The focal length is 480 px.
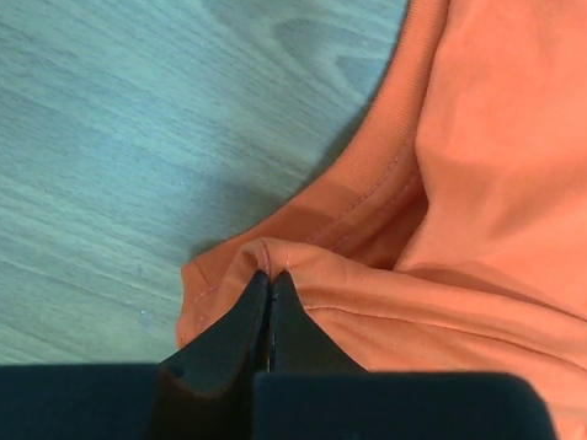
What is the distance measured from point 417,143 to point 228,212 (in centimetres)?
7.5

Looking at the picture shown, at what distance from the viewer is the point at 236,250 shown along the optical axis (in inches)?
7.43

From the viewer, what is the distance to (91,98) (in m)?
0.165

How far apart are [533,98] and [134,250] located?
160mm

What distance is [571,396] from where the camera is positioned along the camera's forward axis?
0.720ft

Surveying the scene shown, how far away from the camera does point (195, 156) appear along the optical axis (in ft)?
0.577

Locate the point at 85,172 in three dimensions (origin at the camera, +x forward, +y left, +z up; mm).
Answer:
(176, 76, 17)

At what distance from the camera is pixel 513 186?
0.601 ft

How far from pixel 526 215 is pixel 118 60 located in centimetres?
15.9

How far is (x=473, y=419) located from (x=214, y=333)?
0.069 metres

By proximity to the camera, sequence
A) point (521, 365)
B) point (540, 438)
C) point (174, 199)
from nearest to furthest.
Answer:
point (540, 438) → point (174, 199) → point (521, 365)

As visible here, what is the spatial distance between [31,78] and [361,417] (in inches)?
6.74

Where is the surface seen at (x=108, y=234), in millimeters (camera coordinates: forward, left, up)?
(187, 72, -5)

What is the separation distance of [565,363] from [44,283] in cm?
22.8

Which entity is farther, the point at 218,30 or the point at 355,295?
the point at 355,295

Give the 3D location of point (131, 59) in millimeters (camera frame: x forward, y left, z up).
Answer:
(161, 54, 54)

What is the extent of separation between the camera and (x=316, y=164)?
0.589ft

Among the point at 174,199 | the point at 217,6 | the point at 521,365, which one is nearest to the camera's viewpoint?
the point at 217,6

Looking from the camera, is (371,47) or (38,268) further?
(38,268)

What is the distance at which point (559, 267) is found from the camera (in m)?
0.199

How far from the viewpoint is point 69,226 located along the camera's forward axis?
0.185 meters

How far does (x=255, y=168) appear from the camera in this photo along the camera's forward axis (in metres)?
0.179
